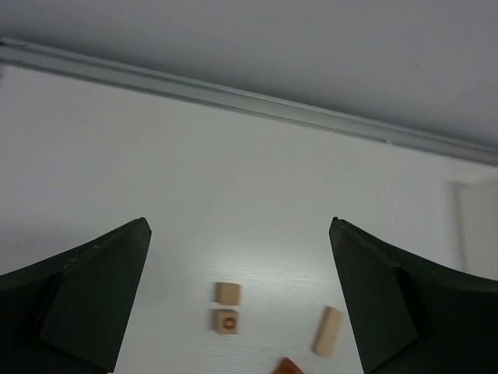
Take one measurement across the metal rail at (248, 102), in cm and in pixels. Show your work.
True span ≈ 4.3 cm
Opposite edges: (246, 113), (251, 91)
Apparent span = √((251 − 246)² + (113 − 91)²) = 23 px
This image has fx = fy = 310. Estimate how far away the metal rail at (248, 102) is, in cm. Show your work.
Depth = focal length × true span ÷ apparent span = 310 × 4.3 ÷ 23 = 58.0 cm
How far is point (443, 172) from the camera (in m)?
0.650
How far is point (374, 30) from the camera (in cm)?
43.8
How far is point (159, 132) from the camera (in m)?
0.509
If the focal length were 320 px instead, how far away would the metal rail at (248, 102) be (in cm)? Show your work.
Depth = focal length × true span ÷ apparent span = 320 × 4.3 ÷ 23 = 59.8 cm
